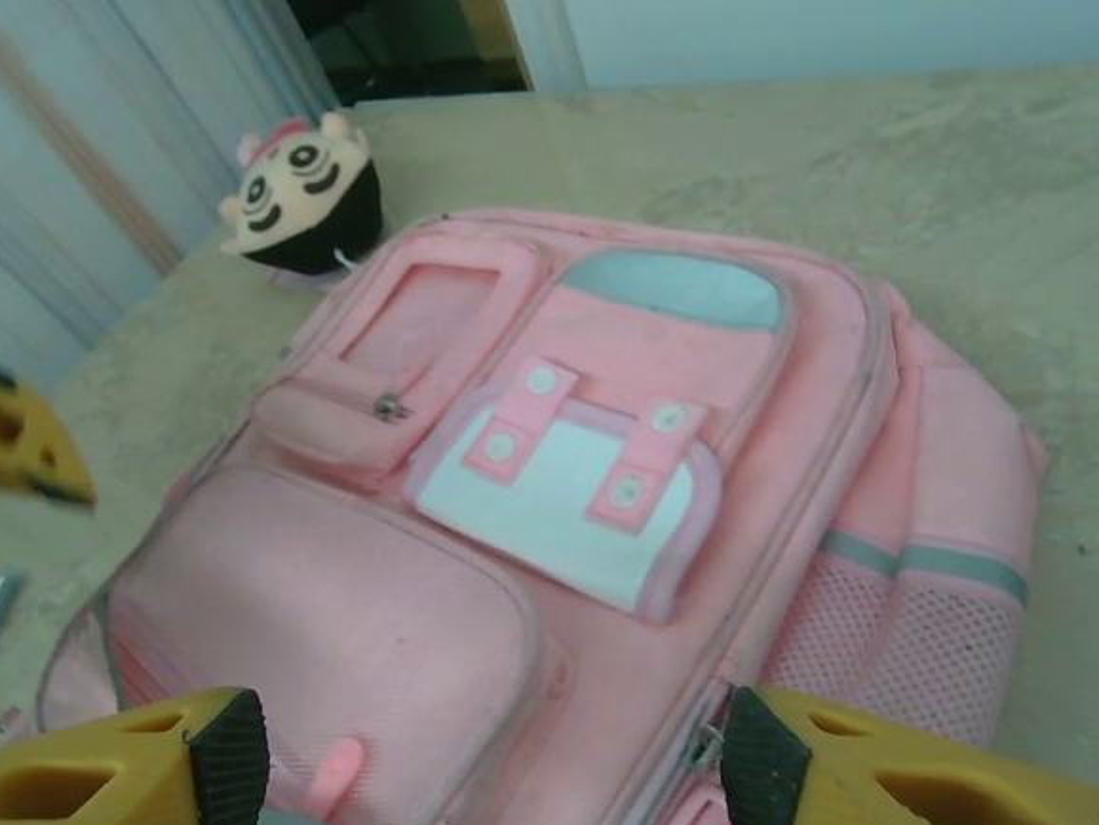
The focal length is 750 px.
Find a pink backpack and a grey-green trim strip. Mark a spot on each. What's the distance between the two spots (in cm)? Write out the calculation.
Pink backpack: at (573, 476), depth ≈ 28.0 cm
Grey-green trim strip: at (932, 559), depth ≈ 22.4 cm
Gap across the image ≈ 10.7 cm
Depth gap = 28.0 - 22.4 = 5.6 cm
Total distance = √(gap across the image² + depth gap²) = √(10.7² + 5.6²) = 12.1 cm
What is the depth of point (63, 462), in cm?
20.7
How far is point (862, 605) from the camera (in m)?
0.231
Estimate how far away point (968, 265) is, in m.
0.369
